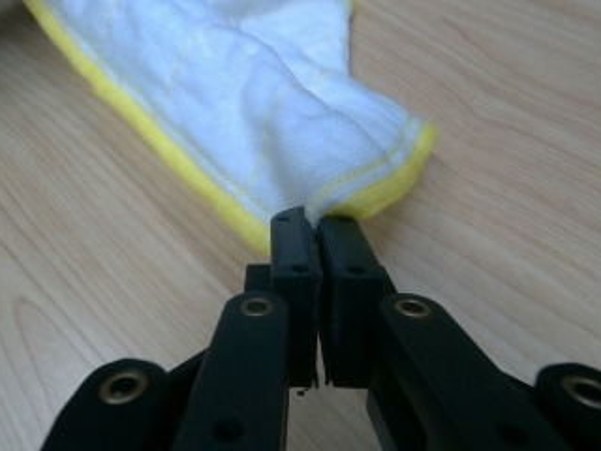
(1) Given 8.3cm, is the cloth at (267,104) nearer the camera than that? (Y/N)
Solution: N
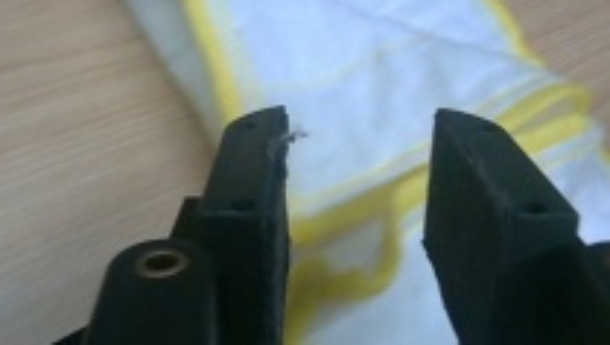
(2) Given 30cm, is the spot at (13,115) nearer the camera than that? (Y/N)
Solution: Y
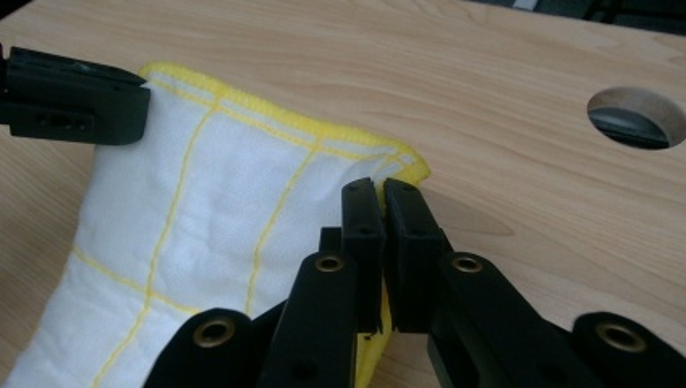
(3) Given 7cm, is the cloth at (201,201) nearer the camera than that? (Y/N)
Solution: N
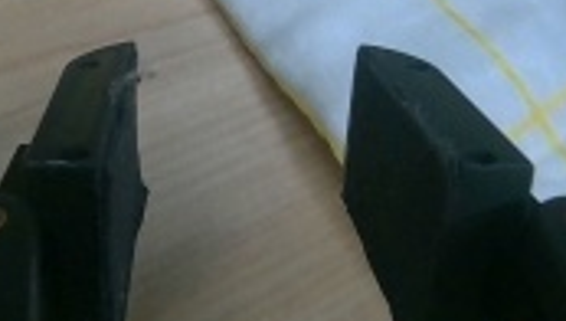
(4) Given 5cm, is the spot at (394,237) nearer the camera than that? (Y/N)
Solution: N
